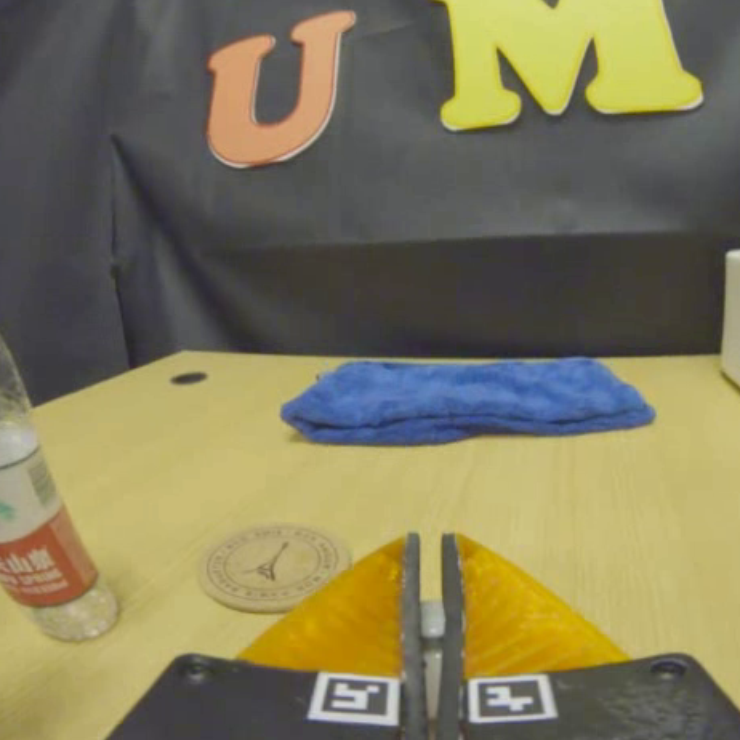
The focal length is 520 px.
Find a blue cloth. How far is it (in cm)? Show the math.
Location: (377, 402)
Endpoints: (285, 405), (641, 397)
Span in pixels = sqrt((641 - 285)**2 + (405 - 397)**2) = 356 px
Physical span ~ 35.9 cm
Depth = focal length * physical span / span in pixels = 520 * 35.9 / 356 = 52.4 cm
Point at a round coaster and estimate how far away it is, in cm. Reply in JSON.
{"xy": [271, 563], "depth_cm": 26.6}
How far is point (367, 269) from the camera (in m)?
0.752
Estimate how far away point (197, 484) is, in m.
0.381
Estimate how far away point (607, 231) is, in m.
0.625
